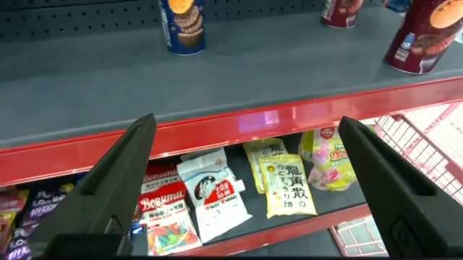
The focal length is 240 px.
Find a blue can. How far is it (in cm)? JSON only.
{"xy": [181, 11], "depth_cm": 34.3}
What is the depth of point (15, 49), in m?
0.427
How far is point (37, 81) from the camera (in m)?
0.344
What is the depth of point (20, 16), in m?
0.423
